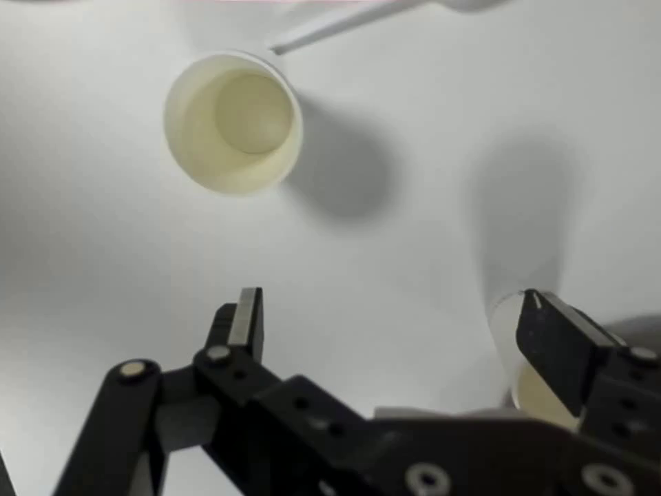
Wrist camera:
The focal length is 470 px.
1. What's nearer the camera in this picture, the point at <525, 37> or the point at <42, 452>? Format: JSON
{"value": "point at <525, 37>"}
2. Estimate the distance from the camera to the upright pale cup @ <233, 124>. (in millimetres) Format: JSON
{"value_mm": 340}
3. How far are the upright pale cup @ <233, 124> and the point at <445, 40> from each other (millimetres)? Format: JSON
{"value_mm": 157}
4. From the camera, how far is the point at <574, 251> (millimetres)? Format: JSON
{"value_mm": 381}
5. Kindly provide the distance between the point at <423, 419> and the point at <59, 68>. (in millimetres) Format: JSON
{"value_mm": 357}
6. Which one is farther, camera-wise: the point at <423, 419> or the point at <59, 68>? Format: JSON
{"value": "point at <59, 68>"}
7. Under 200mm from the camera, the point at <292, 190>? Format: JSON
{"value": false}
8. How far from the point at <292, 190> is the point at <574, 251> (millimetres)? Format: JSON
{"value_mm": 223}
